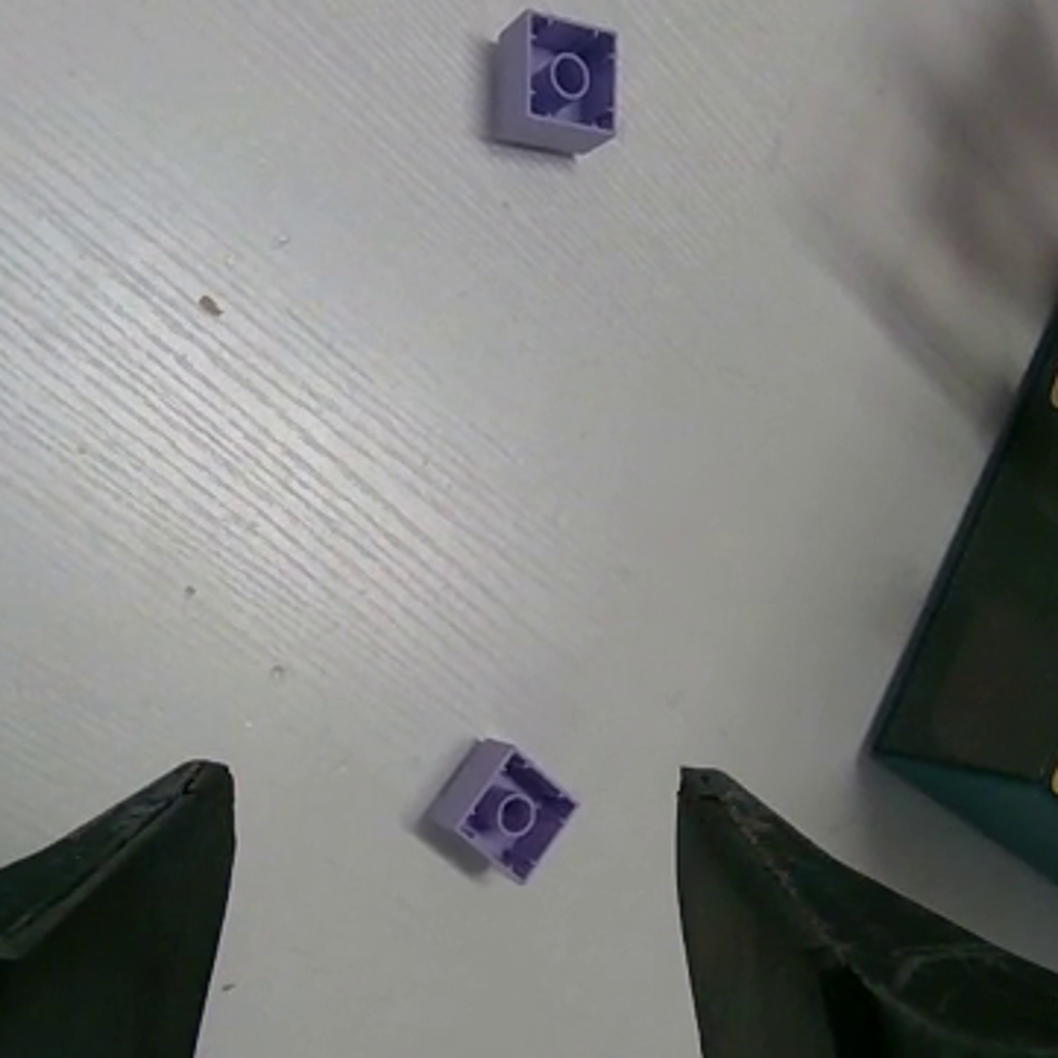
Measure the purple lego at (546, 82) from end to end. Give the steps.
Physical size ~ 3.7 cm
Edges: (496, 80), (616, 87)
Apparent size = sqrt((616 - 496)**2 + (87 - 80)**2) = 120 px
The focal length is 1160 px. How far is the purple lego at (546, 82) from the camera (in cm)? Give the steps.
Distance = focal length * physical size / apparent size = 1160 * 3.7 / 120 = 35.8 cm
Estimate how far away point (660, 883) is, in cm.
40.6
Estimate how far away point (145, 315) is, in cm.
31.3
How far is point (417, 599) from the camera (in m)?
0.356
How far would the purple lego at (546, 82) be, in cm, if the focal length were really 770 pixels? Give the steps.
Distance = focal length * physical size / apparent size = 770 * 3.7 / 120 = 23.7 cm
